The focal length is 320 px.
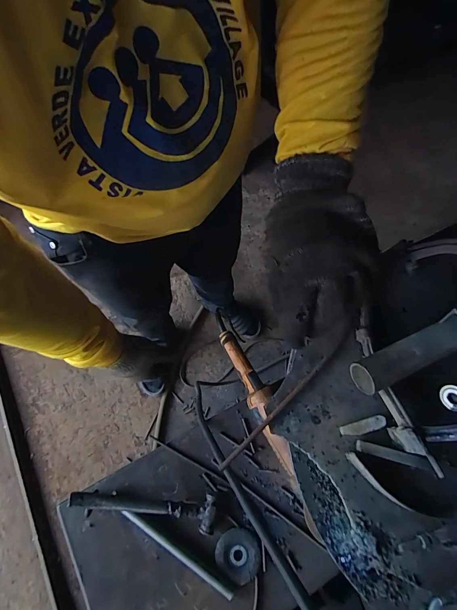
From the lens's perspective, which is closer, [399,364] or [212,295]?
[399,364]

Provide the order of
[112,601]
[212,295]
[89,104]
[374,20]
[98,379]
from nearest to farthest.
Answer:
1. [89,104]
2. [374,20]
3. [112,601]
4. [212,295]
5. [98,379]

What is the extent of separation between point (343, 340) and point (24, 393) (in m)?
1.125

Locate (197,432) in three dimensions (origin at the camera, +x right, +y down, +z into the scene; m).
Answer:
(-0.058, 0.237, 0.600)

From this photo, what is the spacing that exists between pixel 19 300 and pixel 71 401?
911mm

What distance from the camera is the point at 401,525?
11.62 inches

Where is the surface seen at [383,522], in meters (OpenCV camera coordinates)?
(0.142, 0.200, 0.294)

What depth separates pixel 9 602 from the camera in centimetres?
88.4

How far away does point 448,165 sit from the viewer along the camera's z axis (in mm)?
1773

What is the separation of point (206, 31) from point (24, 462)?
118.7 cm

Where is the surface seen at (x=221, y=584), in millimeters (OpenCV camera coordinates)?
(-12, 444, 509)

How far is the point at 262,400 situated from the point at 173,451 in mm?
185

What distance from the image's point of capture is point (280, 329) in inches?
49.23

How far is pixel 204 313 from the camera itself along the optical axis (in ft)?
3.992

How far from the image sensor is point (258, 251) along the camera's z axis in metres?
1.348

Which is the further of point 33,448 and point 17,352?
point 17,352

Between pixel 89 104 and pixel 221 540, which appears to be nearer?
pixel 89 104

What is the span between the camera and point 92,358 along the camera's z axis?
427 millimetres

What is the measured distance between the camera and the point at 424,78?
5.960ft

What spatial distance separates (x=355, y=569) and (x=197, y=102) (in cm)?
43.0

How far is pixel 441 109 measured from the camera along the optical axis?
1800 mm

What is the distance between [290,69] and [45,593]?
1291 mm

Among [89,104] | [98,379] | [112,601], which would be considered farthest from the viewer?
[98,379]
